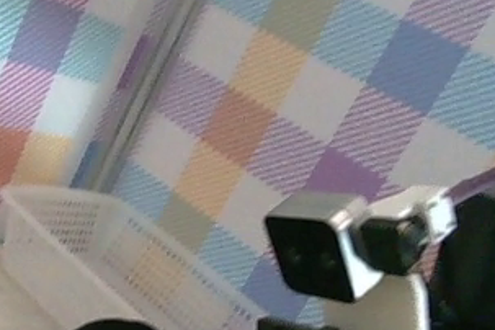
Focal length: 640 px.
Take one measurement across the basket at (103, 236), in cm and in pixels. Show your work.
Real size ≈ 30.9 cm
Opposite edges: (4, 251), (224, 280)
Apparent size = sqrt((224 - 4)^2 + (280 - 251)^2) = 222 px
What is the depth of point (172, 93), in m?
0.969
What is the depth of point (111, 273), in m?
0.987
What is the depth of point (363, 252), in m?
0.256
